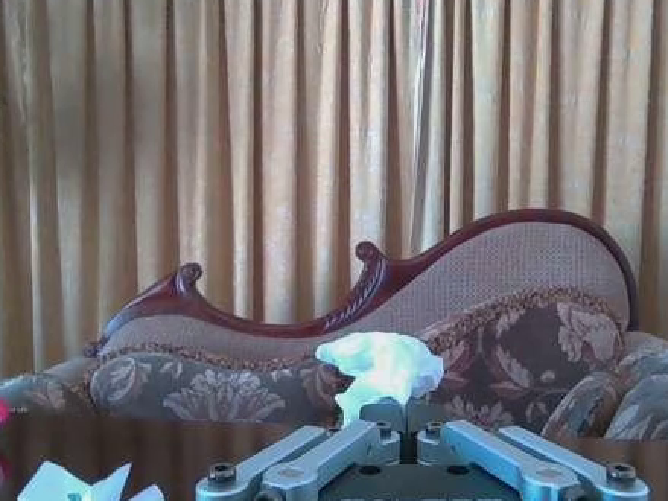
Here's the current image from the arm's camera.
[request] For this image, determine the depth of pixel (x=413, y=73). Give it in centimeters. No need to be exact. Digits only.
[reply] 231
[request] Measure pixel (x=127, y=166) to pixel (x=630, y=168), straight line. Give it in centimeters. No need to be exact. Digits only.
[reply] 201
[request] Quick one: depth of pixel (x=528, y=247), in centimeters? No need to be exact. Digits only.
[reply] 172
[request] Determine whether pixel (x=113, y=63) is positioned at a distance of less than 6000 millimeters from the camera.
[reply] yes
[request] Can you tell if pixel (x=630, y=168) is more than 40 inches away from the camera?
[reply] yes
